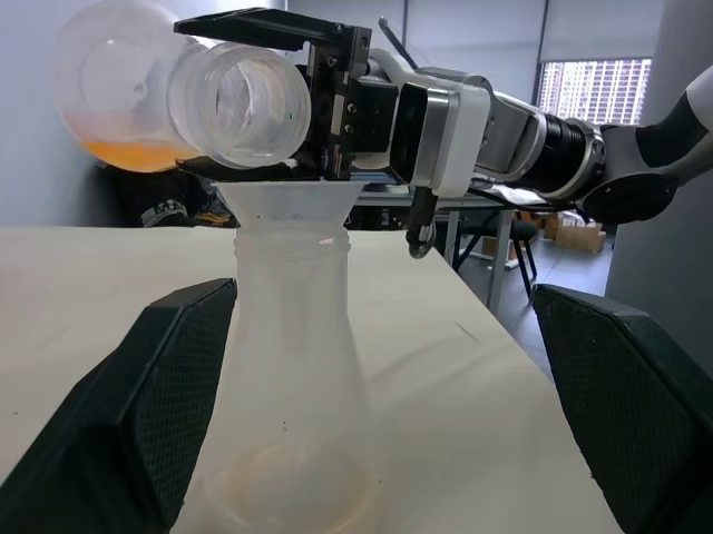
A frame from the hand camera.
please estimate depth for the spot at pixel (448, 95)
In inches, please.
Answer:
Looks like 8.4 inches.
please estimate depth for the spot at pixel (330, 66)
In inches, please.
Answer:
Looks like 7.5 inches.
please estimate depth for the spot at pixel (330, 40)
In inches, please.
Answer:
Looks like 7.3 inches.
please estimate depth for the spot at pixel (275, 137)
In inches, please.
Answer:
Looks like 7.0 inches.
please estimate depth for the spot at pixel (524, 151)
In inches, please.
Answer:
Looks like 11.6 inches.
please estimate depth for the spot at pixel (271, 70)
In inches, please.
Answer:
Looks like 6.7 inches.
